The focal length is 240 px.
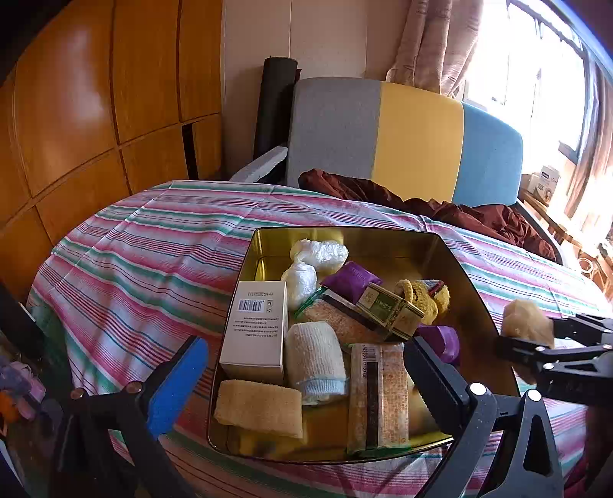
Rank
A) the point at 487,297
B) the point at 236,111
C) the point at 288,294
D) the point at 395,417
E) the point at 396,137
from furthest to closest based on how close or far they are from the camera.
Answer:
1. the point at 236,111
2. the point at 396,137
3. the point at 487,297
4. the point at 288,294
5. the point at 395,417

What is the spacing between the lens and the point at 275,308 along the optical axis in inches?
8.32

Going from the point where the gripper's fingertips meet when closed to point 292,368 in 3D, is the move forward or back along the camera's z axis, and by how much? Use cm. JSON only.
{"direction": "forward", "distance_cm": 4.2}

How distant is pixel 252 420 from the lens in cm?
13.0

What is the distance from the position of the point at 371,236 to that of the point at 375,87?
84.1 cm

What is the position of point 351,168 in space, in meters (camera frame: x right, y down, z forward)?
(0.199, -0.419, 0.919)

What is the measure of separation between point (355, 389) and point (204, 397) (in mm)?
144

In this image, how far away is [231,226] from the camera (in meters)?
0.415

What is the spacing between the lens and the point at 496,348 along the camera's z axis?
180mm

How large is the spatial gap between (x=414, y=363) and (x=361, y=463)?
135mm

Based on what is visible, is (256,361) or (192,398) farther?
(192,398)

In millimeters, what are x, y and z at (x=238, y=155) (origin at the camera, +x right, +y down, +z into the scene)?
(-406, -685, 1276)

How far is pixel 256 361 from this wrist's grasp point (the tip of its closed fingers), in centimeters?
6.3

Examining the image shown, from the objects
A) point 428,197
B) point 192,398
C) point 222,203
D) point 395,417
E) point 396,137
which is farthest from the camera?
point 428,197

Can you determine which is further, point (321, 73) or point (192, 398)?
point (321, 73)

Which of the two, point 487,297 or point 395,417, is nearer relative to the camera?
point 395,417

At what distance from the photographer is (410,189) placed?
0.895 m

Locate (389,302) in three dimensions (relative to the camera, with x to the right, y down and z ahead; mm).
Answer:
(80, 33, 210)

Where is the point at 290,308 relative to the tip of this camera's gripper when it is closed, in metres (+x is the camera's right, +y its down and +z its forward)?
(-0.015, 0.009, 0.126)

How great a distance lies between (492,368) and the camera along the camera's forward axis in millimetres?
177

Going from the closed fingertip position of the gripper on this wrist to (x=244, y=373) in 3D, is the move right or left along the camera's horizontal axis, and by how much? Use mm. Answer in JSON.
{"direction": "left", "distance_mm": 47}

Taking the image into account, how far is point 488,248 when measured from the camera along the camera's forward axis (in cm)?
39.9

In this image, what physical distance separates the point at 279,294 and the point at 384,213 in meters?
0.342

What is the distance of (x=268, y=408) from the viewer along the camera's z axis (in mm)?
137

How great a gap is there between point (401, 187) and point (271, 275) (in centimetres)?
81.9

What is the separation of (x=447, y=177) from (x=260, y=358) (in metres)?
1.018

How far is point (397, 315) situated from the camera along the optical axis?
196mm
